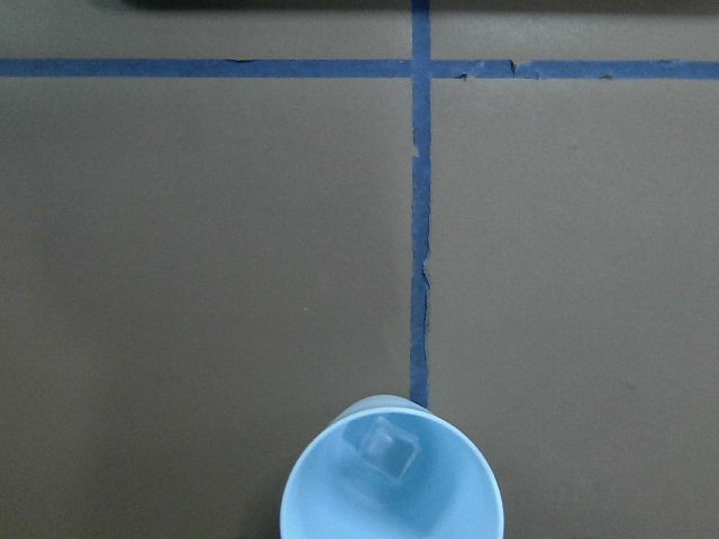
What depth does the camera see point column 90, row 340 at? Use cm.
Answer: The depth is 26.5 cm.
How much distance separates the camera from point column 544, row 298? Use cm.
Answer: I'd say 26.6 cm.
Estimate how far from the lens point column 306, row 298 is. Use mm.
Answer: Maybe 266 mm.
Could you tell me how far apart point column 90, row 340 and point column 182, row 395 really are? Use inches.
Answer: 2.2 in
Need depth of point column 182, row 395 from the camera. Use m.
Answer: About 0.264 m.
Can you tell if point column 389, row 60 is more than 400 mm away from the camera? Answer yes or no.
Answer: No
